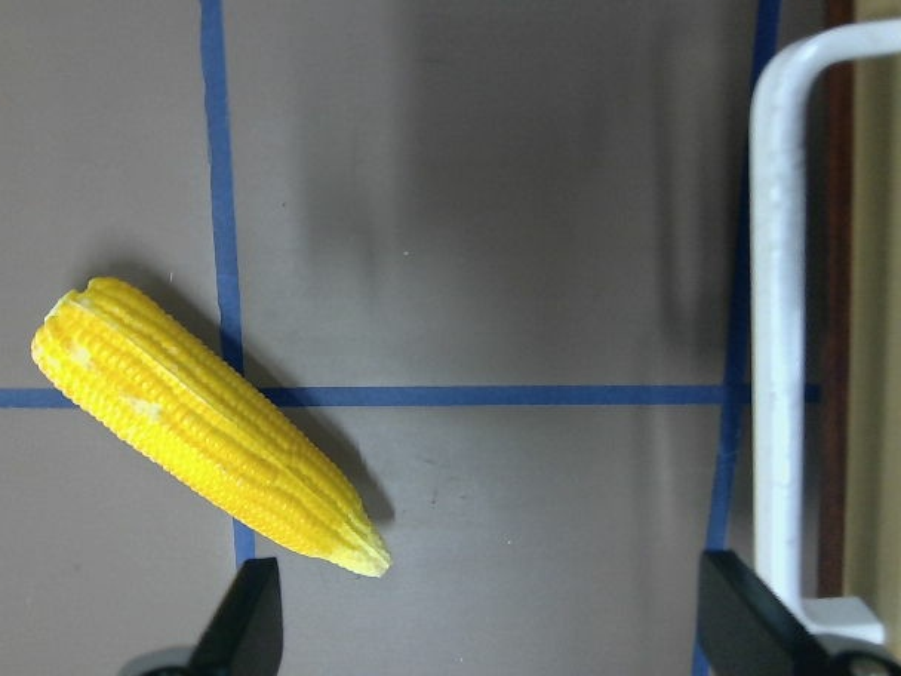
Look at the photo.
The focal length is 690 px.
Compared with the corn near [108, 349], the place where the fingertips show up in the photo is lower.
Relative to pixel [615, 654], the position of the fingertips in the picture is higher.
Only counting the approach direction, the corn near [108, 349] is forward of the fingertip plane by 12 cm.
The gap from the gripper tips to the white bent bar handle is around 13 cm.
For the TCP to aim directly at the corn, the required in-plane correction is 14 cm to the left and 3 cm up.
